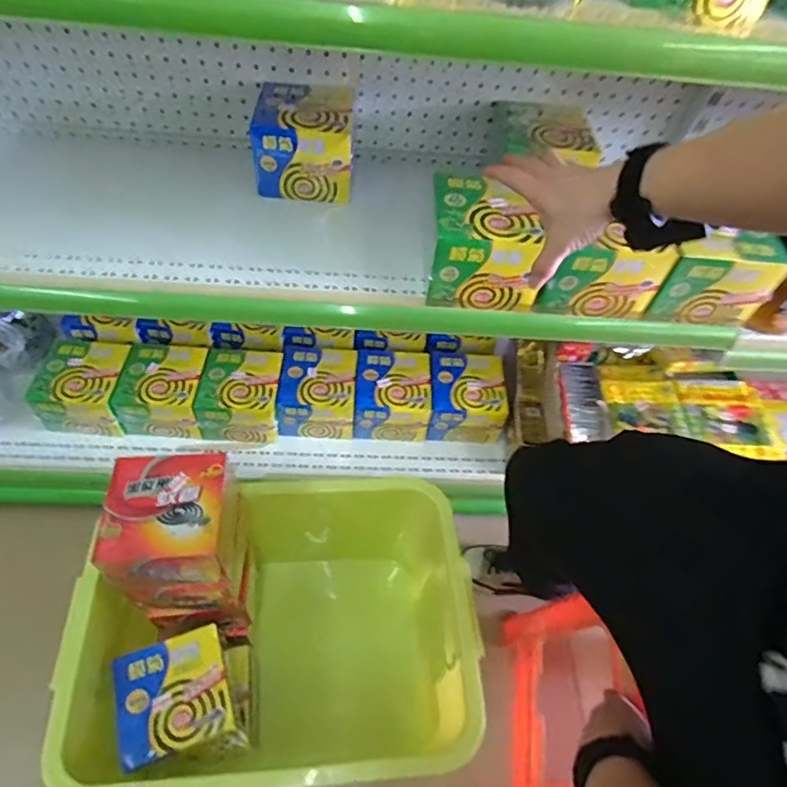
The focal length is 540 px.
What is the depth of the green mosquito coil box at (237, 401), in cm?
98.8
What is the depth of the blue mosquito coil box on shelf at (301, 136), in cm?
77.7
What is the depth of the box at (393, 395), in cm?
101.3
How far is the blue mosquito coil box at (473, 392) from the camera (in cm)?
102.6
